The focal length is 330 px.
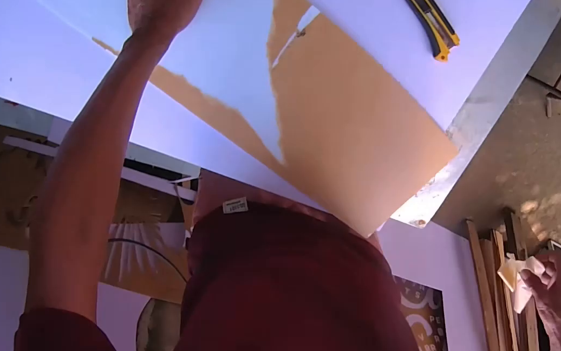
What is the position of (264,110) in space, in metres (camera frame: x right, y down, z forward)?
(-0.023, -0.085, 0.429)

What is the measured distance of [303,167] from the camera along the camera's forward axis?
0.460 metres

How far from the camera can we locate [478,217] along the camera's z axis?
1.335m

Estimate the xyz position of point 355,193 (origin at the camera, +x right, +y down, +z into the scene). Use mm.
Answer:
(109, 26, 476)

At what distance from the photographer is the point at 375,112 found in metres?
0.434

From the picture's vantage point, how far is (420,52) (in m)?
0.380

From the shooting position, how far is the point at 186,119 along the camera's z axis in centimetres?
44.6

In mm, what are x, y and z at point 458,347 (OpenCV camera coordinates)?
(659, 649, 1007)

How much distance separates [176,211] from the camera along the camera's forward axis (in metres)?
1.240

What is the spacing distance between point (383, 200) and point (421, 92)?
17.3cm

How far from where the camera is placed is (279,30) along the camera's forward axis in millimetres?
382

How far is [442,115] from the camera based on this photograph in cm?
42.6

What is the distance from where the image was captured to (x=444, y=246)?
1.339 m
